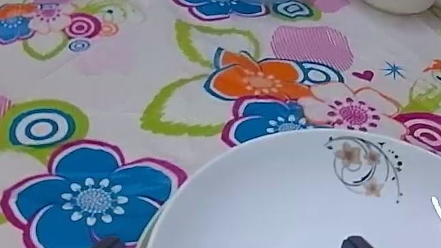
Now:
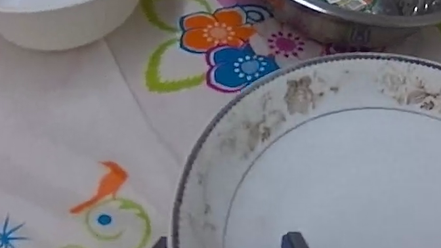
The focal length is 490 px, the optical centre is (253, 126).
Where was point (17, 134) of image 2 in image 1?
[385, 37]
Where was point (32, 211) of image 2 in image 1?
[404, 65]
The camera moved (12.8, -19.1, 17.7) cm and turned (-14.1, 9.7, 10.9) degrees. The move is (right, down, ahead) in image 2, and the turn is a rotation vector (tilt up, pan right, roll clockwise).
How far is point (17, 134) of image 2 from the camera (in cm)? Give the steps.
Same point in image 1: (385, 37)
Lens distortion: too large to triangulate
Estimated depth ≈ 20.5 cm
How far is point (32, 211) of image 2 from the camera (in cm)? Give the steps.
Same point in image 1: (404, 65)
Lens distortion: too large to triangulate
Estimated depth ≈ 18.5 cm
